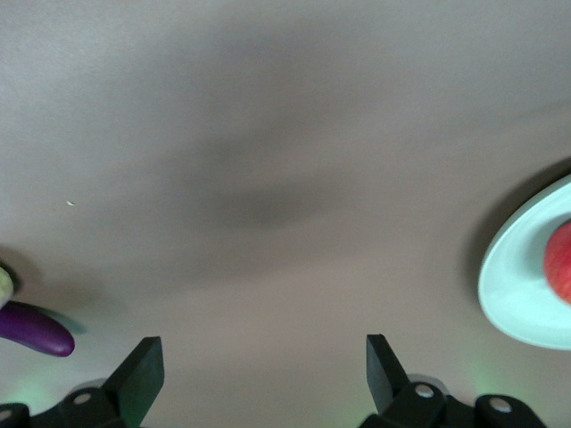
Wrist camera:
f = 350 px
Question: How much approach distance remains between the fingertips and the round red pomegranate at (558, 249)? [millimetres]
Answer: 107 millimetres.

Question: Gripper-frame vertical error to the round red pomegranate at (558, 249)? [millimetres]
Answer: Up 21 millimetres.

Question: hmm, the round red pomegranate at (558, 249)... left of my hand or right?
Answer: Right.

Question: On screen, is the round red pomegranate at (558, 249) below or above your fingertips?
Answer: Above.

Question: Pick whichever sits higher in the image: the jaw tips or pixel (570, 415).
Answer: The jaw tips.

